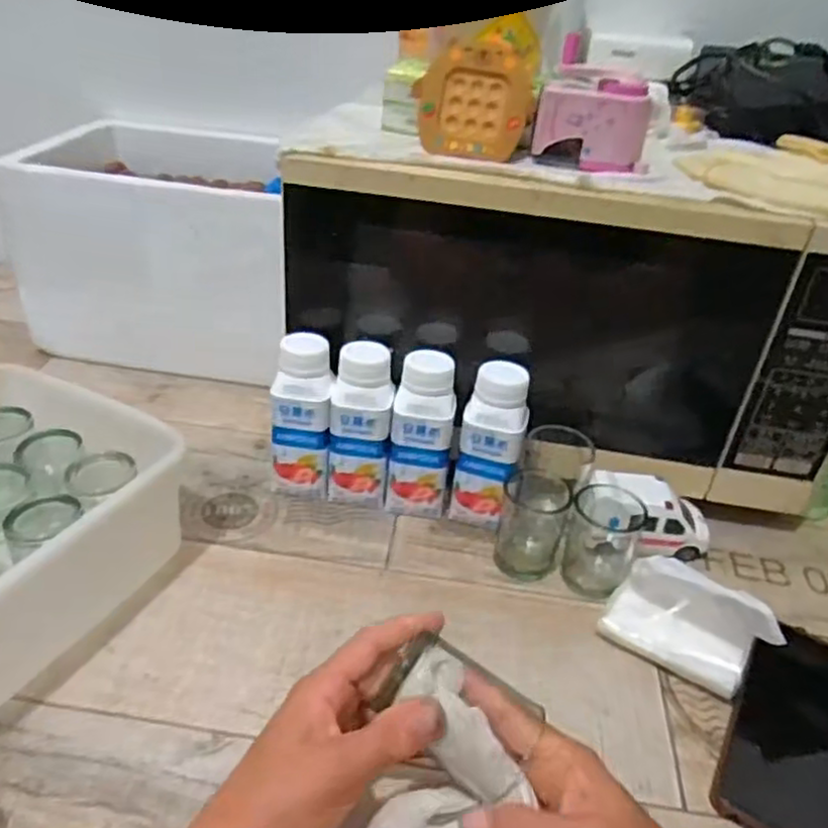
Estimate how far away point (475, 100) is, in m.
0.52
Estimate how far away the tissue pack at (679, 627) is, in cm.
50.0
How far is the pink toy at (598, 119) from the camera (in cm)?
52.0
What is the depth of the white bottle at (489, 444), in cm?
57.9
